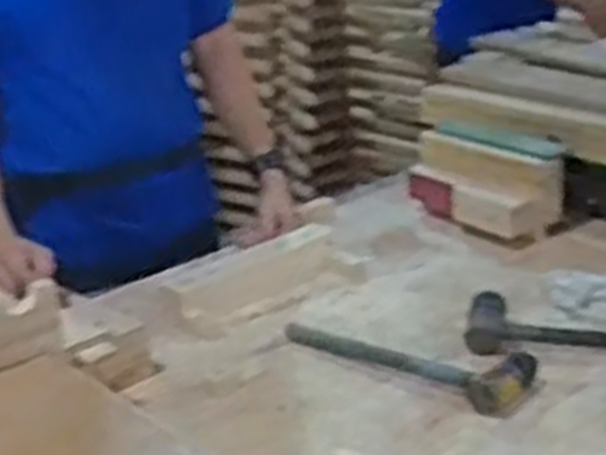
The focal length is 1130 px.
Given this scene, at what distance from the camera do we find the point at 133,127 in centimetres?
159.6

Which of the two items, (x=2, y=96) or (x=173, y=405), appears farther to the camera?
(x=2, y=96)

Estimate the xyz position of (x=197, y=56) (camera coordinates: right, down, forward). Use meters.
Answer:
(-0.162, -0.263, 1.763)

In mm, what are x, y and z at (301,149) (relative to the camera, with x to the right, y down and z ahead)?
(-3, -195, 2833)

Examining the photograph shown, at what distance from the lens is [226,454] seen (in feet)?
3.976

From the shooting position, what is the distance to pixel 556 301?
1.493 metres

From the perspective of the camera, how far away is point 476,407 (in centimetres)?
127.3

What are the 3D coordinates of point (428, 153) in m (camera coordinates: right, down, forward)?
(0.190, -0.112, 1.710)

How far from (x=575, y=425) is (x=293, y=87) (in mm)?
1628

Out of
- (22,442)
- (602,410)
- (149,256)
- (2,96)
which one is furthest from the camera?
(149,256)

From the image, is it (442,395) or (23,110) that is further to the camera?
(23,110)

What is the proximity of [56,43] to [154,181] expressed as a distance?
241 millimetres

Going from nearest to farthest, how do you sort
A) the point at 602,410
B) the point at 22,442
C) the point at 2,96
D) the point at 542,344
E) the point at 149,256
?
1. the point at 22,442
2. the point at 602,410
3. the point at 542,344
4. the point at 2,96
5. the point at 149,256

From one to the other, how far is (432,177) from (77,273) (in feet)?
1.776

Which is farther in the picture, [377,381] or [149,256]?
[149,256]

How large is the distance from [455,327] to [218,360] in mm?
306

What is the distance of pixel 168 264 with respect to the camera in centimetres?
176.5

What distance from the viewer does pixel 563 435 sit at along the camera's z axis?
1208 mm

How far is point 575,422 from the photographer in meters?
1.220

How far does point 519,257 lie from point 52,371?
0.775 meters

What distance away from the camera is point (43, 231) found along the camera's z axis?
62.83 inches

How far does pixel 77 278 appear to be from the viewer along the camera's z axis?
5.400ft

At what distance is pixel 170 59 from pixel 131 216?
234 millimetres
